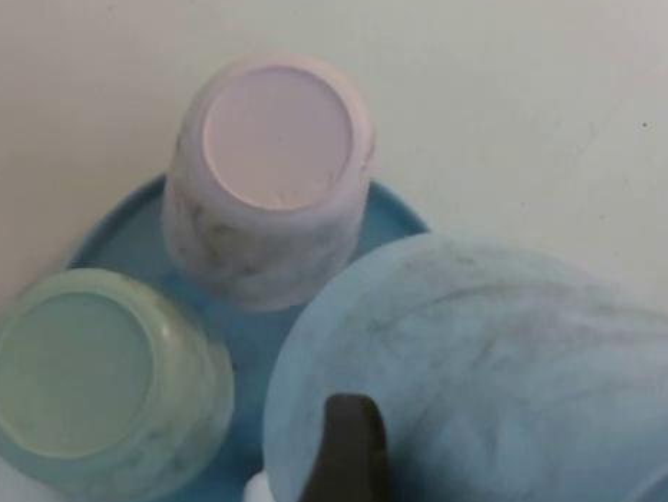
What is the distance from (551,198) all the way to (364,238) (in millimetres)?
95

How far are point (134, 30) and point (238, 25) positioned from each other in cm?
5.3

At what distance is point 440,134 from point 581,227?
0.082m

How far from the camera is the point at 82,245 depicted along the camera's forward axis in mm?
406

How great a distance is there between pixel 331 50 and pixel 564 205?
13.9 centimetres

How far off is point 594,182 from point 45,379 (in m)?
0.289

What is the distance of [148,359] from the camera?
26.2cm

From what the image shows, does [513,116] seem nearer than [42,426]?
No

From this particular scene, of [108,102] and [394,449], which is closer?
[394,449]

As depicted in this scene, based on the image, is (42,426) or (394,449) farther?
(42,426)

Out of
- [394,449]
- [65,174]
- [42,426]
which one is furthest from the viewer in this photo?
[65,174]

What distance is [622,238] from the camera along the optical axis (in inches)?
17.08

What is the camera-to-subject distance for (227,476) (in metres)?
0.394

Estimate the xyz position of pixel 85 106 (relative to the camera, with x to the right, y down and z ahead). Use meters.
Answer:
(-0.123, -0.072, 0.424)

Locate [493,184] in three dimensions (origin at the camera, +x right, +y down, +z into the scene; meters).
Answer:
(0.079, -0.033, 0.433)

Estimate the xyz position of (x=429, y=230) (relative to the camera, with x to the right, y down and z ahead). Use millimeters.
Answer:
(46, -10, 421)

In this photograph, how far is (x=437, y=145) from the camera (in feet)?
1.424

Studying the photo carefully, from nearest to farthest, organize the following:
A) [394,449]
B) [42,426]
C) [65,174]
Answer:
[394,449] → [42,426] → [65,174]

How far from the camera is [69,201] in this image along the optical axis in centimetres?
41.4

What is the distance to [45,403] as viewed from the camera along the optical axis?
25.8cm

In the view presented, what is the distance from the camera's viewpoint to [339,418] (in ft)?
0.342

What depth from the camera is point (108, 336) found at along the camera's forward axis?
26.2 cm

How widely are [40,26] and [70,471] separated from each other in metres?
0.258
